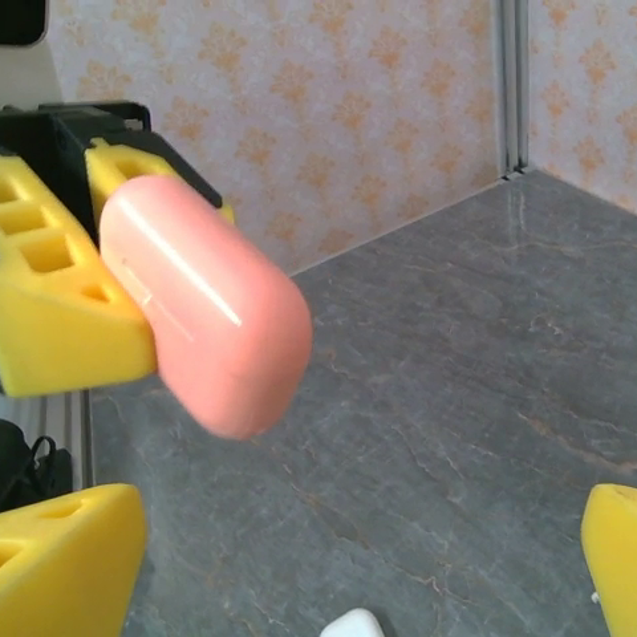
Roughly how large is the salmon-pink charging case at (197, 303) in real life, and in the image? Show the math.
True size ≈ 5.9 cm
Edge pixels: (103, 210), (291, 397)
Size in pixels = √((291 - 103)² + (397 - 210)²) = 265 px
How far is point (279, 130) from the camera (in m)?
0.696
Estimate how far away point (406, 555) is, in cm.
39.6
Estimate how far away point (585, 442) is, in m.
0.436
